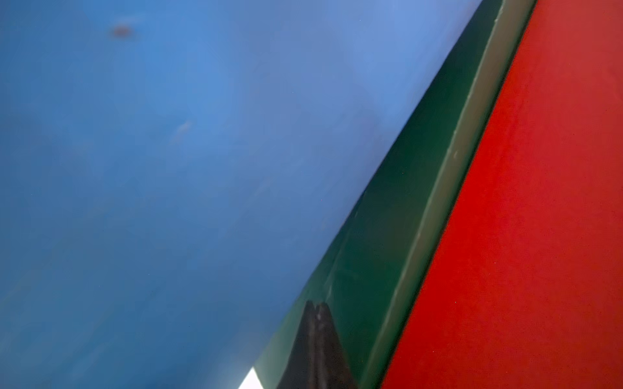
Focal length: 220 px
[INFO] the point at (301, 338) depth value: 72 millimetres
[INFO] Euclidean the point at (361, 100)–the point at (301, 338): 75 millimetres
[INFO] depth at the point at (354, 42): 64 millimetres
[INFO] the point at (361, 100) depth from viewpoint: 69 millimetres
